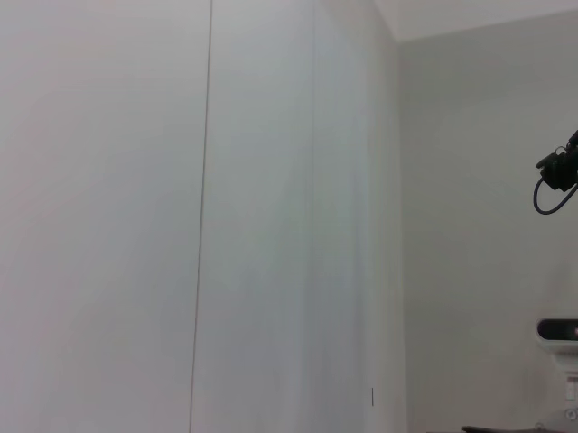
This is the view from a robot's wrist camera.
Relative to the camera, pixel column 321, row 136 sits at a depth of 112.2 cm.
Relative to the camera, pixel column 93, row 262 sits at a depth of 53.3 cm.
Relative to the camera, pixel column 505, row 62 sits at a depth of 173.6 cm.
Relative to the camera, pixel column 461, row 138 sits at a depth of 173.4 cm.
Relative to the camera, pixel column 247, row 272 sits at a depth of 80.6 cm.
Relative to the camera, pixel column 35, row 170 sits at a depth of 48.0 cm.
